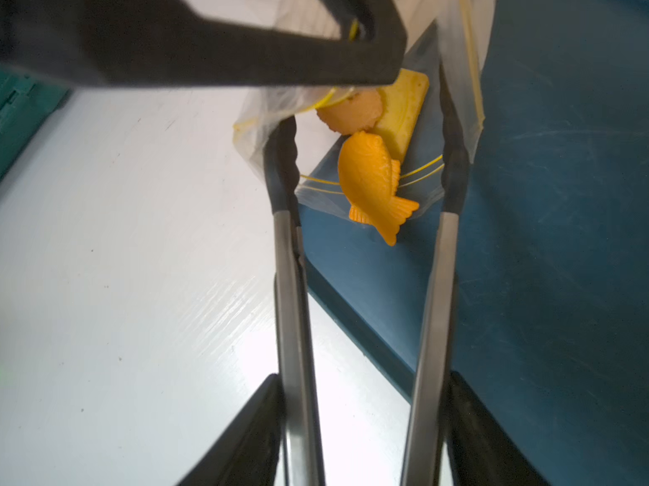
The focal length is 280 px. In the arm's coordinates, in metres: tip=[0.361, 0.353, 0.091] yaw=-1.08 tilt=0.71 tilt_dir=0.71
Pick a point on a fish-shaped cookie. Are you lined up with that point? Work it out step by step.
Fish-shaped cookie: at (367, 180)
Where the gripper would land if lowered vertically: (381, 352)
Gap right in the image ≈ -0.004 m
Gap up in the image ≈ 0.090 m
Image right, in the arm's axes = (cos(yaw), sin(yaw)) = (cos(-1.08), sin(-1.08)) = (0.471, -0.882)
Image up, in the arm's axes = (-sin(yaw), cos(yaw)) = (0.882, 0.471)
Move = gap right × image right + gap up × image up = -0.004 × (0.471, -0.882) + 0.090 × (0.882, 0.471) = (0.077, 0.046) m
Target = tip + move = (0.361, 0.353) + (0.077, 0.046) = (0.438, 0.399) m
Length of the move = √(0.077² + 0.046²) = 0.090 m
Lined up (within 0.02 m)? 0.090 ≥ 0.02, so no
